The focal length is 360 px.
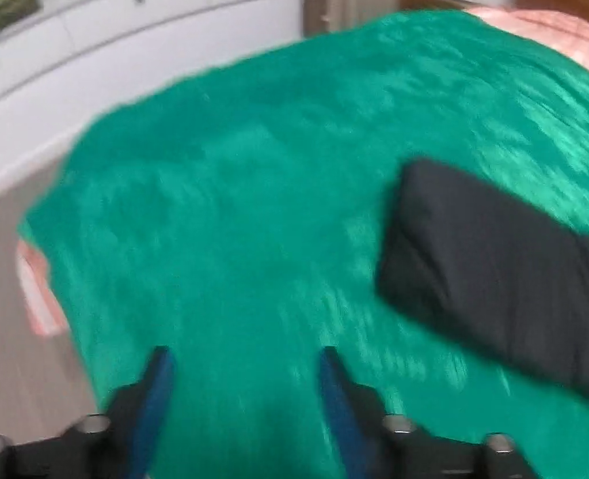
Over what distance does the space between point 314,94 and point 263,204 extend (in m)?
0.193

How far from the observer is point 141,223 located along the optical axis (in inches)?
9.49

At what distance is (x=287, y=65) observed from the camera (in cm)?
44.3

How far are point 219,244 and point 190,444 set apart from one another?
0.129 meters

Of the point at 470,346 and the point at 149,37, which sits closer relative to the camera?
the point at 470,346

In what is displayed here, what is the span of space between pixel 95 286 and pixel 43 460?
0.172 meters

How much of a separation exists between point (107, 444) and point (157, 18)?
1.511 metres

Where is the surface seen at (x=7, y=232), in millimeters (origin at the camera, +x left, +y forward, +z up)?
(982, 935, 47)

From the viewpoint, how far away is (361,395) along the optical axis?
0.091 meters

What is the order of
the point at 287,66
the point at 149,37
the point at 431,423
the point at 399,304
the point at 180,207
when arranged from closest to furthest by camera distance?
1. the point at 431,423
2. the point at 399,304
3. the point at 180,207
4. the point at 287,66
5. the point at 149,37

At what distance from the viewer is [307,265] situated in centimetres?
22.5

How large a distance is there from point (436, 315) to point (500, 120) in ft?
1.063

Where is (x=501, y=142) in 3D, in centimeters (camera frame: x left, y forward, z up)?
(-23.9, 34.6, 11.3)

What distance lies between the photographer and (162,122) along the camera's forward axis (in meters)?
0.341

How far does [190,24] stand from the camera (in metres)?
1.258

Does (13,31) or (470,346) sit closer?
(470,346)

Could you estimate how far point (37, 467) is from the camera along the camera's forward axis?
0.053 metres

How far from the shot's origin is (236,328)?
19.6cm

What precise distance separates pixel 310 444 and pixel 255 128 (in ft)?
0.886

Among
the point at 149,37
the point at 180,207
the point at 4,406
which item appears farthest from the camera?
the point at 149,37

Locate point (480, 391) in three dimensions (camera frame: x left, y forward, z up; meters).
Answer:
(-0.114, 0.176, -0.086)

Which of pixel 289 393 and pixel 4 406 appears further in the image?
pixel 4 406

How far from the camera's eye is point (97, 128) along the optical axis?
34.4cm
